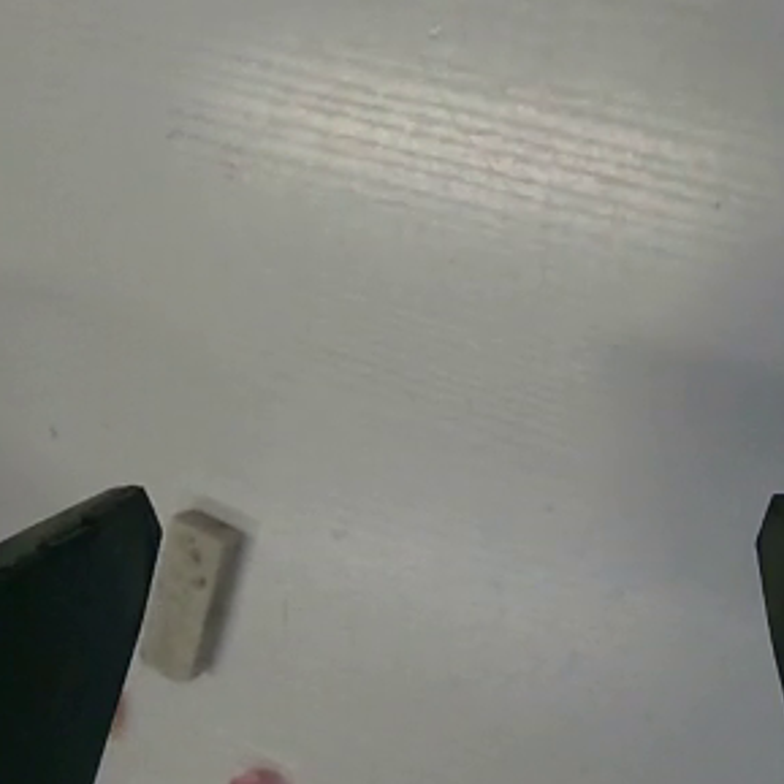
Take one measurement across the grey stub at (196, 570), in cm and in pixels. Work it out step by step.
Real size: about 5.7 cm
Opposite edges: (170, 677), (211, 513)
Apparent size = sqrt((211 - 170)^2 + (677 - 513)^2) = 169 px
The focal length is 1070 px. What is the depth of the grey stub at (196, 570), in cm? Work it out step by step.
Depth = focal length * real size / apparent size = 1070 * 5.7 / 169 = 36.1 cm
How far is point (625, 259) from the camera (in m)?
0.279
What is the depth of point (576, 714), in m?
0.308
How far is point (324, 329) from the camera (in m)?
0.313
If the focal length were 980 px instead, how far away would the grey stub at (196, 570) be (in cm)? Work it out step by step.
Depth = focal length * real size / apparent size = 980 * 5.7 / 169 = 33.1 cm
